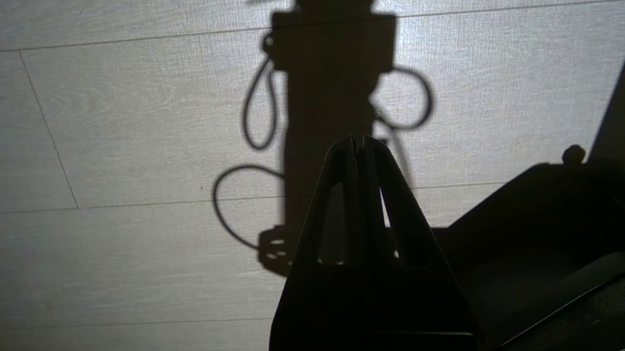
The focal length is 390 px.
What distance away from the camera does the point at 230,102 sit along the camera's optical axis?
0.439 metres

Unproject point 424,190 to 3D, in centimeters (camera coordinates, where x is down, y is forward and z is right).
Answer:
(1.7, 47.4, 13.6)

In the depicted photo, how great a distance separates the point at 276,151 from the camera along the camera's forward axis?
0.461 m

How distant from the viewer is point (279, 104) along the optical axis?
1.437ft

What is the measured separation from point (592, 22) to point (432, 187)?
236 millimetres

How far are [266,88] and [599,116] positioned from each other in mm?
371

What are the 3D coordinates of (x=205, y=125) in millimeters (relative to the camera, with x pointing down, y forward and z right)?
(-58, 452, -123)

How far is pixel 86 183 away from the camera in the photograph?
19.47 inches

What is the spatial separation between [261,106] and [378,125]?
0.133m

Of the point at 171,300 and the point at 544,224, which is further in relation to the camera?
the point at 171,300

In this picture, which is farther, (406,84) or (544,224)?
(544,224)

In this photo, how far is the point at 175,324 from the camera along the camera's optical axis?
0.590m

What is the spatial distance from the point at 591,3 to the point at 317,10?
0.898 ft

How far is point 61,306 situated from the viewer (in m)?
0.589

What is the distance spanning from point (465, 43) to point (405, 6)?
0.074 metres

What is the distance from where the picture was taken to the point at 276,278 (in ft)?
1.777

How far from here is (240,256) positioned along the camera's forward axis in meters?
0.527

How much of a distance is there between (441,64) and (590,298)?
0.834 ft

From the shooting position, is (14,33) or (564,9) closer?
(564,9)

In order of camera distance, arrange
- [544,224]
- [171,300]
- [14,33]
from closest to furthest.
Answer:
[14,33] < [544,224] < [171,300]

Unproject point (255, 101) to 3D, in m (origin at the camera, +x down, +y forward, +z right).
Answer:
(-0.084, 0.437, -0.064)

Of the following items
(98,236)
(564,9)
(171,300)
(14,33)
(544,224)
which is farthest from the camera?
(171,300)

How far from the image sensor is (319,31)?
403 millimetres
